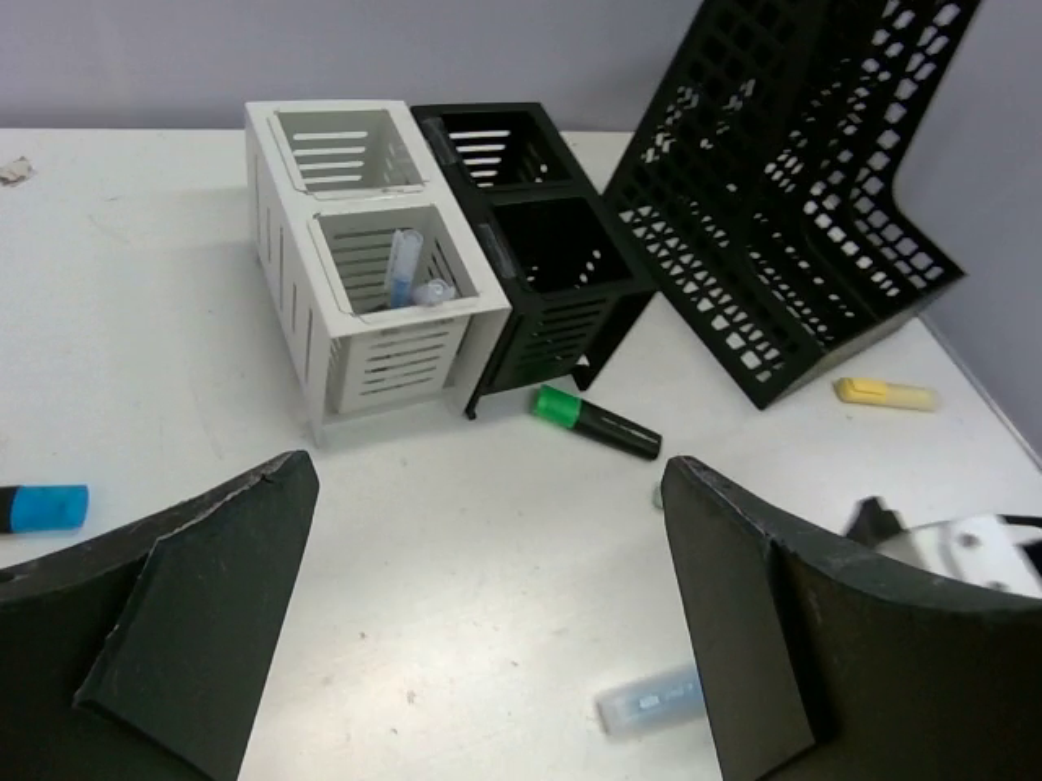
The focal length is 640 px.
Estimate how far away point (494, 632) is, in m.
0.401
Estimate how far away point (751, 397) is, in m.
0.566
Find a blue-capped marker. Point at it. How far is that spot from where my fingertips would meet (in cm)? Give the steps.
Where the fingertips would meet: pixel (485, 468), depth: about 14.9 cm
Blue-capped marker: pixel (30, 508), depth: about 34.9 cm
Ahead = object depth - fingertip depth = 34.9 - 14.9 = 20.0 cm
Right of the fingertips: about -25.9 cm
Down from the fingertips: about 4.5 cm
Total distance = sqrt(ahead^2 + right^2 + down^2) = sqrt(20.0^2 + (-25.9)^2 + 4.5^2) = 33.0 cm
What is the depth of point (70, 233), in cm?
46.5
